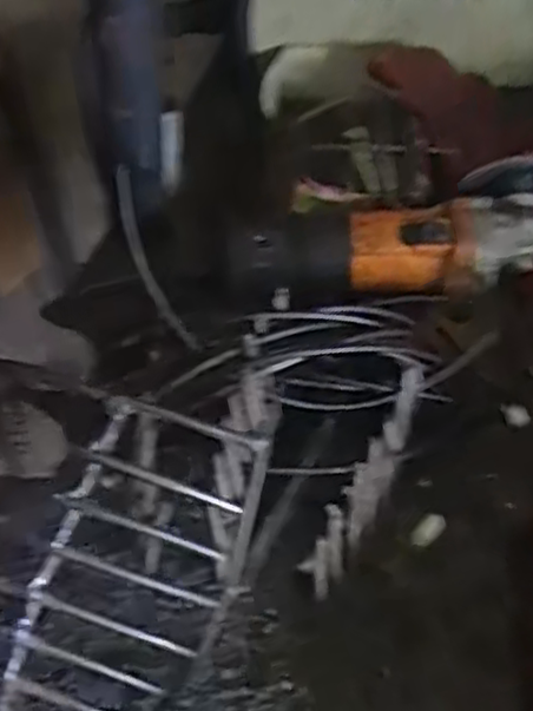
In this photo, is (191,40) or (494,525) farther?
(191,40)

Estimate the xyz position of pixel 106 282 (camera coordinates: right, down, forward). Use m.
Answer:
(-0.124, -0.055, 0.661)

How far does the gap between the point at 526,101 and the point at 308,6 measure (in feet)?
0.817

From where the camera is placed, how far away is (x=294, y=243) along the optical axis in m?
0.658

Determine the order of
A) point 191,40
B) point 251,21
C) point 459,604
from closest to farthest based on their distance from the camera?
1. point 459,604
2. point 251,21
3. point 191,40

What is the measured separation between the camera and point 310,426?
1.911 feet

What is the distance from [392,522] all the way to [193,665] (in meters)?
0.161

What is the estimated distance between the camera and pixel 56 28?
115.5cm

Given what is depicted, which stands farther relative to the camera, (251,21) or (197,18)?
(197,18)

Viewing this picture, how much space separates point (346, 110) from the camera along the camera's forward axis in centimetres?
85.7

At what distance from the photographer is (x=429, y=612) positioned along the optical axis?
495mm

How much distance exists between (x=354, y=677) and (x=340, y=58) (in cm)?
64.0

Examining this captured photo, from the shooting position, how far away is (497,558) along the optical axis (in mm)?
518

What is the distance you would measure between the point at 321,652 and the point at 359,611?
38mm

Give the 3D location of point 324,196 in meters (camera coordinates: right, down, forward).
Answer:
(0.049, -0.130, 0.703)

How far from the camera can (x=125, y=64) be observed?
62.5 centimetres

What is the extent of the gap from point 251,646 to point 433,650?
10.8cm

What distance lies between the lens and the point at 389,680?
46.6 centimetres

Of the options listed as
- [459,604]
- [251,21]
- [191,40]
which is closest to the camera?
[459,604]

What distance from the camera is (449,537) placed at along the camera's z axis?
53.2 centimetres

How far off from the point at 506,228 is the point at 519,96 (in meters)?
0.314

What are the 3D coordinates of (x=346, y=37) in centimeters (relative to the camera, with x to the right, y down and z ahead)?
(8.1, -31.6, 86.8)
